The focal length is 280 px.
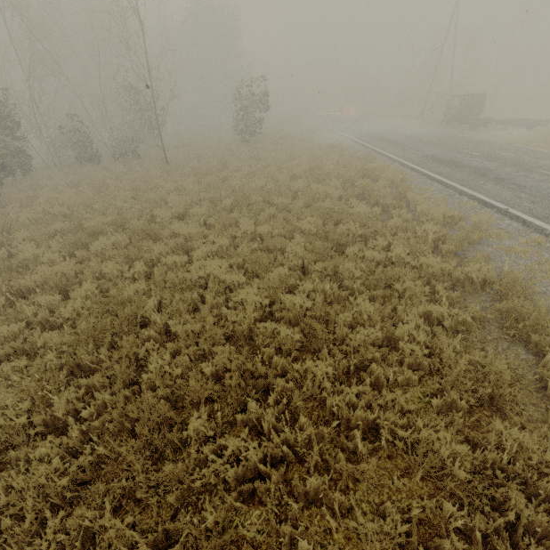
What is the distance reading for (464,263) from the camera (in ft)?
20.1

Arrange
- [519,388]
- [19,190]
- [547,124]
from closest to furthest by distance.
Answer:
[519,388], [19,190], [547,124]

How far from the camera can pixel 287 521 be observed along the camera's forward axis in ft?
9.39

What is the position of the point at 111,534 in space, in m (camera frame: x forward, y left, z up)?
(2.43, 1.40, -2.23)

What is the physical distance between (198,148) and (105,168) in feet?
27.3

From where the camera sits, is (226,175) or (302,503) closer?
(302,503)

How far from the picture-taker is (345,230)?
25.1ft

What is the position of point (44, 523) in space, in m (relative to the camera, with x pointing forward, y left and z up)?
(2.90, 2.37, -2.55)

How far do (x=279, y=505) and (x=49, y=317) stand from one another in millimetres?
5777

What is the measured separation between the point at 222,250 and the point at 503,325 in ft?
19.2

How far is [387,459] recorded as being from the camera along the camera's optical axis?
3.31 m

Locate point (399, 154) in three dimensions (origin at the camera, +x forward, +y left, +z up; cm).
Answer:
(1640, -713, 693)

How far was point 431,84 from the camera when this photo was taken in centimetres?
3214

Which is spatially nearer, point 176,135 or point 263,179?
point 263,179

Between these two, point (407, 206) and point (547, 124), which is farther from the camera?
point (547, 124)

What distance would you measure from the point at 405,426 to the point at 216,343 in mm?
3047

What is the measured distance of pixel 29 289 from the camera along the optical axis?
6.67 meters

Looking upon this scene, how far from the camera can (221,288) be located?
20.4 ft

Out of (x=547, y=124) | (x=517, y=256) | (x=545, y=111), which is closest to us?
(x=517, y=256)

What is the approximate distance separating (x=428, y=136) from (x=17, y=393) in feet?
82.2

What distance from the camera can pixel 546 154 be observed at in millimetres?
13802

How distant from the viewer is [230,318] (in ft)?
16.5
